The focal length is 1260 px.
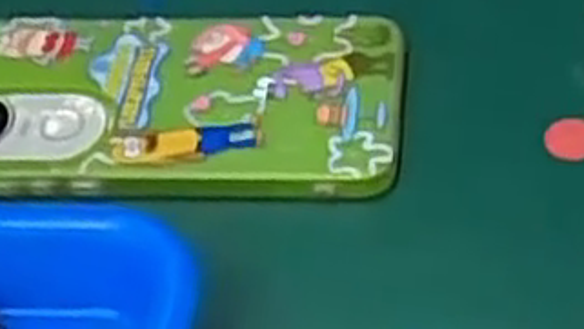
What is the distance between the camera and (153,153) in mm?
395

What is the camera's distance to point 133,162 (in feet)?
1.290

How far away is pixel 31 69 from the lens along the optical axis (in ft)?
1.401

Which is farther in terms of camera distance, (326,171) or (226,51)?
(226,51)

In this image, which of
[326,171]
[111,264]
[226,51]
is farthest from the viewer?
[226,51]

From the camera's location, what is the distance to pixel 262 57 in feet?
1.371

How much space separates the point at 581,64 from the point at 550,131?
0.033 meters

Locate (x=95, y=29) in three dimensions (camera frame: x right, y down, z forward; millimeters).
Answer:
(-68, -47, 436)

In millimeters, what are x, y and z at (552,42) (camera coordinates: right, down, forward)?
(88, -41, 420)

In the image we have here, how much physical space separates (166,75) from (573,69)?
135 millimetres

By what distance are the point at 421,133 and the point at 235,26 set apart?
76 millimetres

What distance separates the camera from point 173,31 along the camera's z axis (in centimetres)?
43.4

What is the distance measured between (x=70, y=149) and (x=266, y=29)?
0.078m

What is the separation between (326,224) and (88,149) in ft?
0.259

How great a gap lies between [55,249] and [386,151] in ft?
0.343

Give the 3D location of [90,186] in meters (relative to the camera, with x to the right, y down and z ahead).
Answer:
(-0.063, 0.007, 0.393)

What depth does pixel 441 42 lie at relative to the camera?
0.422 m

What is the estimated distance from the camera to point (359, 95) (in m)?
0.402

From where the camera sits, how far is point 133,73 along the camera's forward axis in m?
0.420

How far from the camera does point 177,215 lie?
15.61 inches

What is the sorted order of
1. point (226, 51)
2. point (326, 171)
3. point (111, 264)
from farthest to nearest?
point (226, 51), point (326, 171), point (111, 264)

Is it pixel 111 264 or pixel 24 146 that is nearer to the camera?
pixel 111 264
